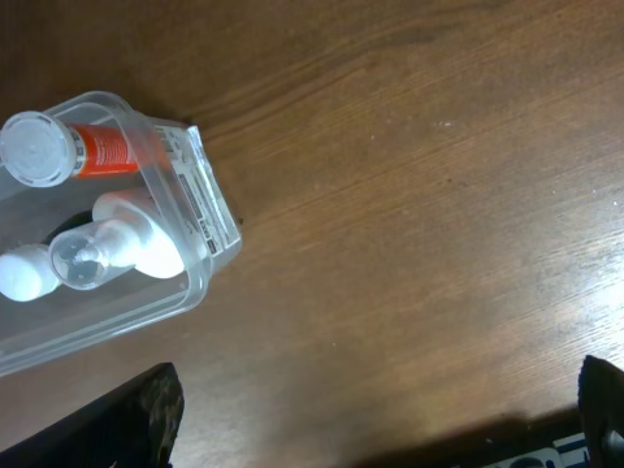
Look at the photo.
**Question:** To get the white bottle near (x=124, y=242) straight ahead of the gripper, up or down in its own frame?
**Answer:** Down

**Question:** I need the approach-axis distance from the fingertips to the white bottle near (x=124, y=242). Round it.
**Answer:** Around 5 inches

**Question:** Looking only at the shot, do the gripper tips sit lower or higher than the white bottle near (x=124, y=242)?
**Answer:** Lower

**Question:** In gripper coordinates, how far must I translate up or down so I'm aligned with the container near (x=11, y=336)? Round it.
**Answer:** Down: 7 inches

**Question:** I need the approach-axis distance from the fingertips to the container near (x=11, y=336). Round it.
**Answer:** Around 9 inches

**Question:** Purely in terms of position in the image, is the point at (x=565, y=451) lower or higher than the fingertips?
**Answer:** Lower

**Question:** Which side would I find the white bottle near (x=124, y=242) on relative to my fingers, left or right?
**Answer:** Left

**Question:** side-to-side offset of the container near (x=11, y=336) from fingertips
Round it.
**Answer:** Left: 13 inches

